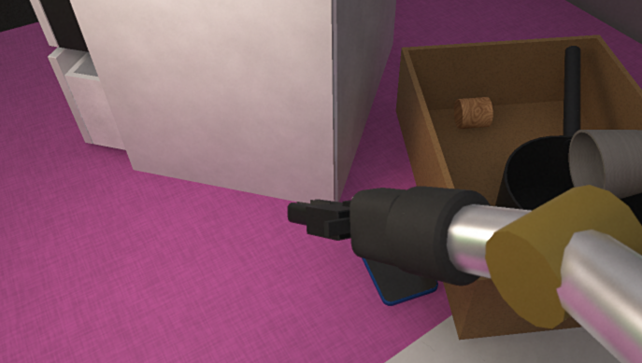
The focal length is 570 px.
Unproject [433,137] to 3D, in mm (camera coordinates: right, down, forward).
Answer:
(137, -53, 694)

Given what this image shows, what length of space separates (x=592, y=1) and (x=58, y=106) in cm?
99.5

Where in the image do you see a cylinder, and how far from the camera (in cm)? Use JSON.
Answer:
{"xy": [473, 113], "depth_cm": 84.4}

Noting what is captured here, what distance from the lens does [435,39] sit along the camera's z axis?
41.37 inches

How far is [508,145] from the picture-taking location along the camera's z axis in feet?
2.79

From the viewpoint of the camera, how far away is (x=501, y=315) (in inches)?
24.01

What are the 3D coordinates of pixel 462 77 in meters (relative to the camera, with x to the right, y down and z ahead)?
(0.216, -0.158, 0.866)

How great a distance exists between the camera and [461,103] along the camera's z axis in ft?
2.78

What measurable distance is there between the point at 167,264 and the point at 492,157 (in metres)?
0.48

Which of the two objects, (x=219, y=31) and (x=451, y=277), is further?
(x=219, y=31)

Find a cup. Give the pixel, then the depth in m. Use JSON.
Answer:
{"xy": [625, 160], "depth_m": 0.604}

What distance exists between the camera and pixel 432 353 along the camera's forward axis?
63.2cm

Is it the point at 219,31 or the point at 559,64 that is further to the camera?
the point at 559,64

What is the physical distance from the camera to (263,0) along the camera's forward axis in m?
0.57

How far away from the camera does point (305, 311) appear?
67.3 centimetres

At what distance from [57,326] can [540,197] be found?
62.5 centimetres

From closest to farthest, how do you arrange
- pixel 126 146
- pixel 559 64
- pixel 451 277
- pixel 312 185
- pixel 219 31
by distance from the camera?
1. pixel 451 277
2. pixel 219 31
3. pixel 312 185
4. pixel 126 146
5. pixel 559 64

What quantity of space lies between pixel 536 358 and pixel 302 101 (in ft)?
1.27

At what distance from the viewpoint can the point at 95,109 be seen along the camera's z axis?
31.50 inches
